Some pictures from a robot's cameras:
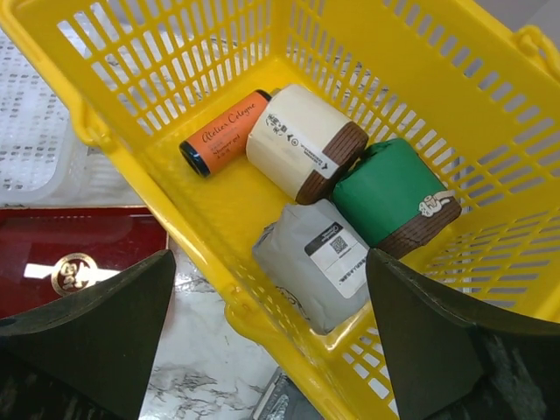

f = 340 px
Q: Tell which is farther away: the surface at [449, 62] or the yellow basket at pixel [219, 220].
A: The yellow basket at pixel [219, 220].
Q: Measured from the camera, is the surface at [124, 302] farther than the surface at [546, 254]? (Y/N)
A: N.
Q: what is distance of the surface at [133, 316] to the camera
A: 10.9 cm.
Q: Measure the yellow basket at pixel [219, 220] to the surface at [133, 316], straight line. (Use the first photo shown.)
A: 35.2 cm.
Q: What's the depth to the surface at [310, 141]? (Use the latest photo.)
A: 37.8 cm.
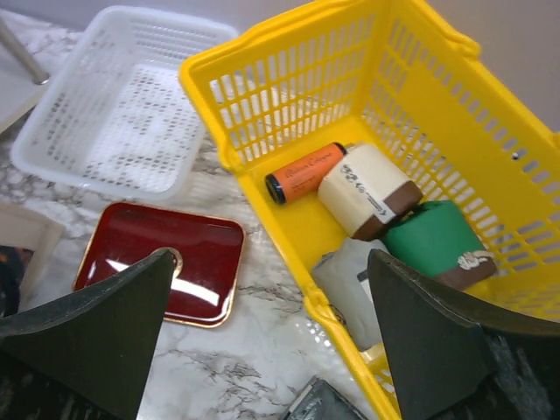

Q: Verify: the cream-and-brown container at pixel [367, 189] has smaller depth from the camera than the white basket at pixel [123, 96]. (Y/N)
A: Y.
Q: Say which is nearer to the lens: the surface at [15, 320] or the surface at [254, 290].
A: The surface at [15, 320].
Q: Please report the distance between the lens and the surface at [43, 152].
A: 53.3 cm.
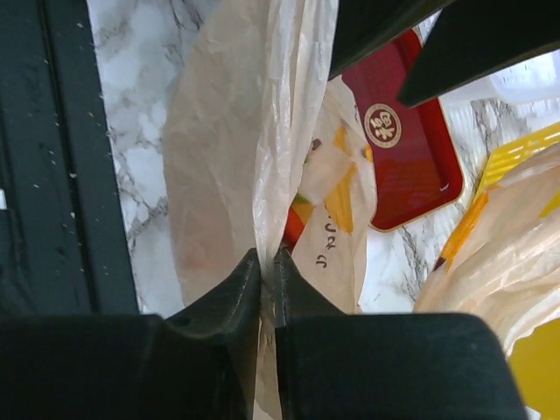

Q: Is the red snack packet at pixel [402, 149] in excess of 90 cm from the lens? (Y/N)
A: N.
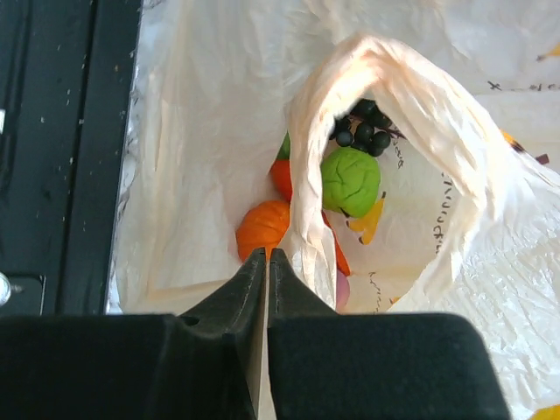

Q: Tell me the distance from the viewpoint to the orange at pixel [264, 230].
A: 32.4 cm.
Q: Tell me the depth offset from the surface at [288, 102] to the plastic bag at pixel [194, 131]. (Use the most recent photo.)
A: -5.4 cm.
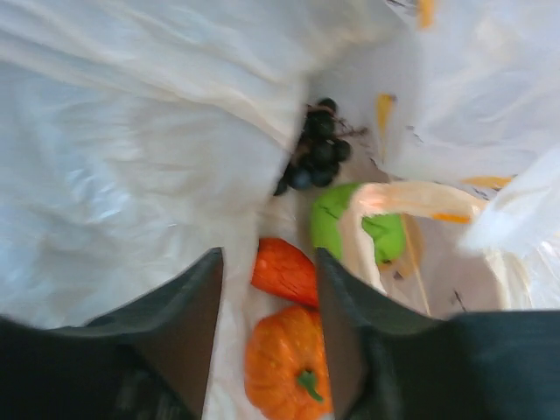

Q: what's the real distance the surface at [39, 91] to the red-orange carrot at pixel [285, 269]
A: 23.5 cm.
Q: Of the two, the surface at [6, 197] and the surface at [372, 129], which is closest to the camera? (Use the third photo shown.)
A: The surface at [6, 197].
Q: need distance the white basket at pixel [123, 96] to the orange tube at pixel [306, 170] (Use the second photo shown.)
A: 39.8 cm.
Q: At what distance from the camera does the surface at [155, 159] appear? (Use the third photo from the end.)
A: 32.8 cm.
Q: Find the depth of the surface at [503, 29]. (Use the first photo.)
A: 28.7 cm.
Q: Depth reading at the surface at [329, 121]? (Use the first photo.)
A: 38.4 cm.
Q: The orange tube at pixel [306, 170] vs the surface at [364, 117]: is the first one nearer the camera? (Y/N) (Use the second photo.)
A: Y.
